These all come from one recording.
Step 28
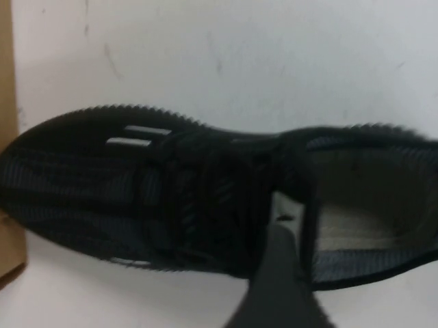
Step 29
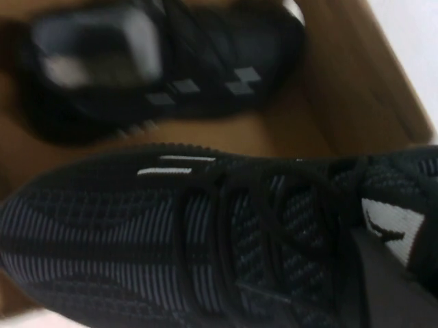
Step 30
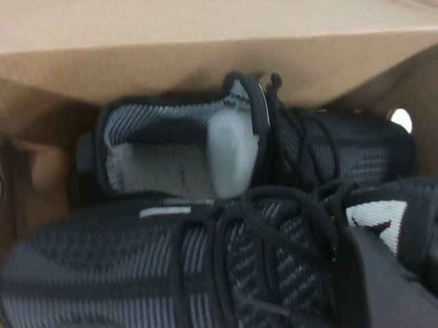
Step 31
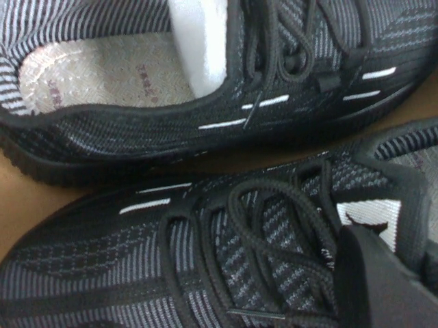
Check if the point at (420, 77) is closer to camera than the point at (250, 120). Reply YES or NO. NO
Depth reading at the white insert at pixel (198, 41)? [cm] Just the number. 16.2
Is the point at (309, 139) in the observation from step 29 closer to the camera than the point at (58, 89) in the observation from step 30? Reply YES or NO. NO
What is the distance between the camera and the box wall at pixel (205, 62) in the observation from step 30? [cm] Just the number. 23.2
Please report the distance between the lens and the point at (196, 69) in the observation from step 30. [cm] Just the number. 23.6
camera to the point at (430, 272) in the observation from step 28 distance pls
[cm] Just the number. 27.2
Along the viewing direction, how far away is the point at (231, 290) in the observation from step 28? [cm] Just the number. 28.0
